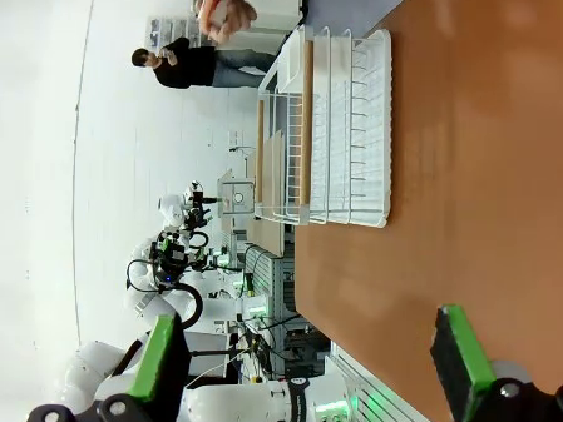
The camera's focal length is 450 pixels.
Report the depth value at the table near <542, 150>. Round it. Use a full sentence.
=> By my estimate, the table near <542, 150> is 0.4 metres from the camera.
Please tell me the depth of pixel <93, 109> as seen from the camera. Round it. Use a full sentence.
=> From where the picture was taken, pixel <93, 109> is about 4.7 metres away.
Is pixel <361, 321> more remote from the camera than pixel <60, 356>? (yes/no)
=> no
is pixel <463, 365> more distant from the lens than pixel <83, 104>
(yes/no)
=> no
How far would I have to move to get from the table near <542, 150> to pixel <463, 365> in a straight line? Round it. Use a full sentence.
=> In the real scene, the table near <542, 150> and pixel <463, 365> are separated by 0.3 metres, point to point.
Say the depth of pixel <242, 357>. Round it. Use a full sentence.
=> In camera coordinates, pixel <242, 357> has a depth of 2.9 metres.
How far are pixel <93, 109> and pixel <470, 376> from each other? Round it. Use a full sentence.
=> In the real scene, pixel <93, 109> and pixel <470, 376> are separated by 5.2 metres, point to point.
